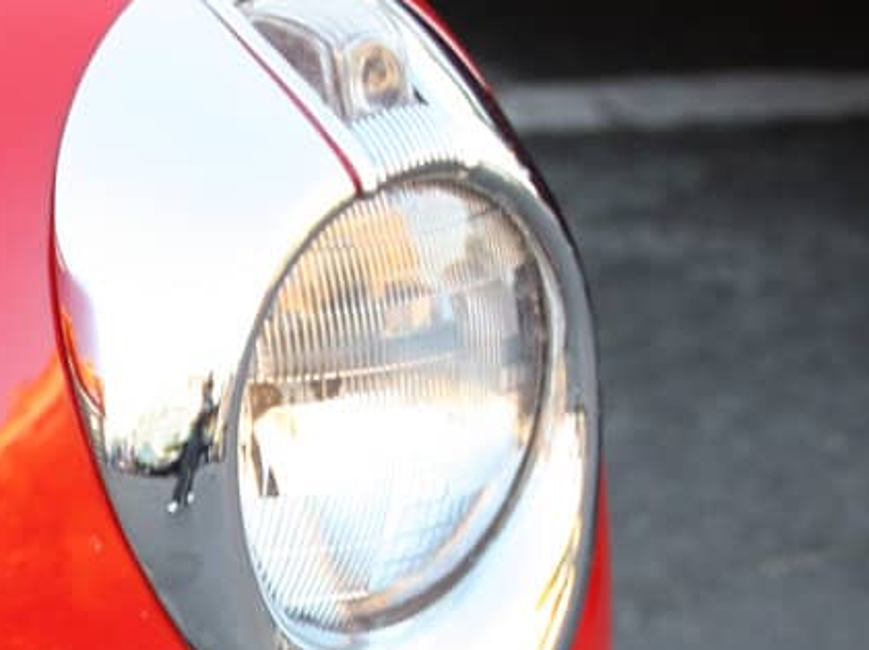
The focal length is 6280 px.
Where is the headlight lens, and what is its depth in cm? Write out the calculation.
Position in the image: (391, 405)
Edge pixels: (310, 642), (463, 186)
Span in pixels = √((463 − 310)² + (642 − 186)²) = 481 px
Physical span ≈ 18.4 cm
Depth = focal length × physical span / span in pixels = 6280 × 18.4 / 481 = 240.2 cm
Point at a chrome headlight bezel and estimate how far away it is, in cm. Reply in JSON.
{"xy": [188, 335], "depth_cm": 233.3}
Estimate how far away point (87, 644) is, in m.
2.334
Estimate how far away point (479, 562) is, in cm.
243.9
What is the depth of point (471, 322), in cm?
242.3
